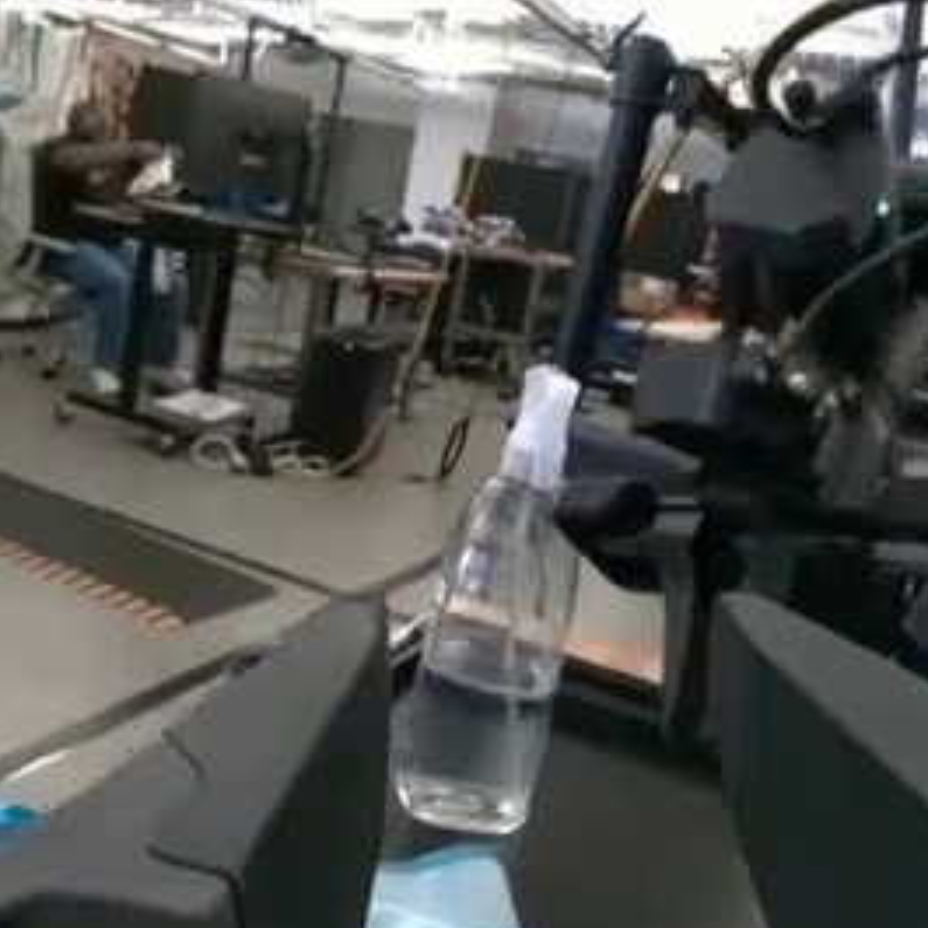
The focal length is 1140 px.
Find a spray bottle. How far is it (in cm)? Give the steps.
Pixel: (495, 625)
Edges: (448, 828), (562, 373)
Size in pixels = √((562 − 448)² + (828 − 373)²) = 469 px
True size ≈ 25.3 cm
Depth = focal length × true size / size in pixels = 1140 × 25.3 / 469 = 61.5 cm
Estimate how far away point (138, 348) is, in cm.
473.8
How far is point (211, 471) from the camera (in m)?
4.448
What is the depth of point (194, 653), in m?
2.786
